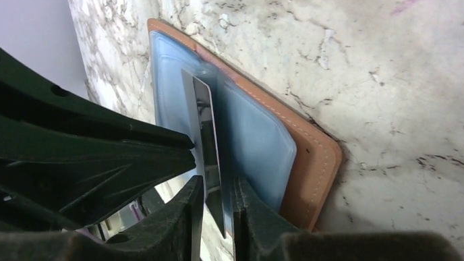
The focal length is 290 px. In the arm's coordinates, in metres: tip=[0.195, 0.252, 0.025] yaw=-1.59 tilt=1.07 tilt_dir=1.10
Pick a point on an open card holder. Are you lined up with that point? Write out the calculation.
Open card holder: pixel (311, 160)
Going straight down, the gripper lands at: (231, 176)
Offset right in the image ≈ 0.048 m
Offset up in the image ≈ 0.033 m
Image right, in the arm's axes = (cos(yaw), sin(yaw)) = (cos(-1.59), sin(-1.59)) = (-0.019, -1.000)
Image up, in the arm's axes = (-sin(yaw), cos(yaw)) = (1.000, -0.019)
Move = offset right · image right + offset up · image up = 0.048 · (-0.019, -1.000) + 0.033 · (1.000, -0.019) = (0.032, -0.049) m
Target = tip + move = (0.195, 0.252) + (0.032, -0.049) = (0.227, 0.203) m
Distance to move = √(0.032² + (-0.049)²) = 0.059 m
Lined up (within 0.02 m)? 0.059 ≥ 0.02, so no
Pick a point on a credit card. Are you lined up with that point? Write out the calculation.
Credit card: pixel (208, 126)
Going straight down, the gripper lands at: (231, 176)
Offset right in the image ≈ -0.014 m
Offset up in the image ≈ 0.024 m
Image right, in the arm's axes = (cos(yaw), sin(yaw)) = (cos(-1.59), sin(-1.59)) = (-0.019, -1.000)
Image up, in the arm's axes = (-sin(yaw), cos(yaw)) = (1.000, -0.019)
Move = offset right · image right + offset up · image up = -0.014 · (-0.019, -1.000) + 0.024 · (1.000, -0.019) = (0.024, 0.014) m
Target = tip + move = (0.195, 0.252) + (0.024, 0.014) = (0.219, 0.266) m
Distance to move = √(0.024² + 0.014²) = 0.028 m
Lined up (within 0.02 m)? 0.028 ≥ 0.02, so no
